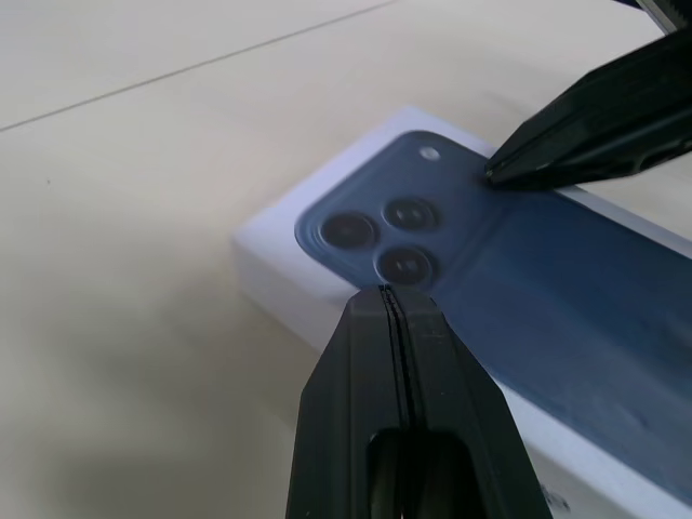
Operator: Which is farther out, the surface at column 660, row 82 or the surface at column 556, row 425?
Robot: The surface at column 660, row 82.
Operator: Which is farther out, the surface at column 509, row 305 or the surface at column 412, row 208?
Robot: The surface at column 412, row 208.
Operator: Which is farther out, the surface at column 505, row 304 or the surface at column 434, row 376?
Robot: The surface at column 505, row 304.
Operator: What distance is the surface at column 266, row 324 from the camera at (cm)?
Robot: 12.6 cm.
